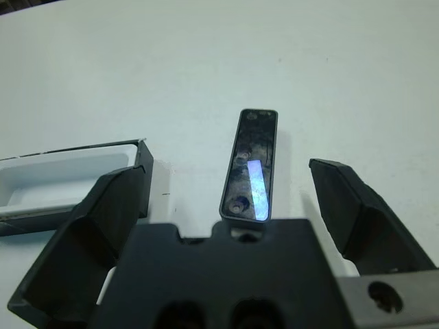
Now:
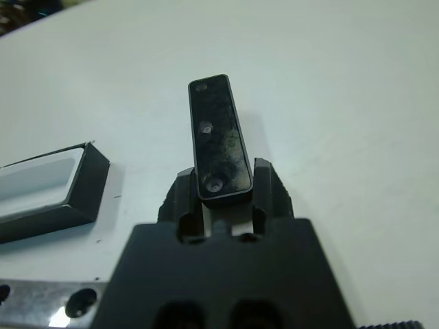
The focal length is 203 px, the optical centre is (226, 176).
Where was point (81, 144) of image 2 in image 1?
[132, 141]
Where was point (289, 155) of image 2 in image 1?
hidden
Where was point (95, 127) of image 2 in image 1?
[133, 121]
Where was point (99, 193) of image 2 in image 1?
[148, 189]
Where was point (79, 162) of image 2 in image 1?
[134, 158]
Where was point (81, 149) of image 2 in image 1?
[134, 146]
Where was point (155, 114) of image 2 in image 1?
[195, 115]
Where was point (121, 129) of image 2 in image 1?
[162, 126]
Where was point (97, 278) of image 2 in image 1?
hidden
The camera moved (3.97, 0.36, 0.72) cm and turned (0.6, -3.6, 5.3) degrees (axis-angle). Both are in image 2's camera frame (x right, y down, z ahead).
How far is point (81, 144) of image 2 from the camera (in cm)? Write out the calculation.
In image 1: (132, 141)
Lens distortion: small
With the camera's turn undone = (132, 141) rotated by (-0.6, 3.6, -5.3) degrees = (145, 152)
Shift in x = 145 - 81 = 64 px
Pixels from centre = 145 - 226 = -81 px
Depth = (focal length × move right - pixels from centre × move ahead) / shift = (203 × 3.97 - (-81) × 0.72) / 64 = (805.91 - (-58.32)) / 64 = 864.23 / 64 = 13.5 cm
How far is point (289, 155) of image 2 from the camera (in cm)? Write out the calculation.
In image 1: hidden, so can't triangulate
Estimated depth ≈ 12.6 cm
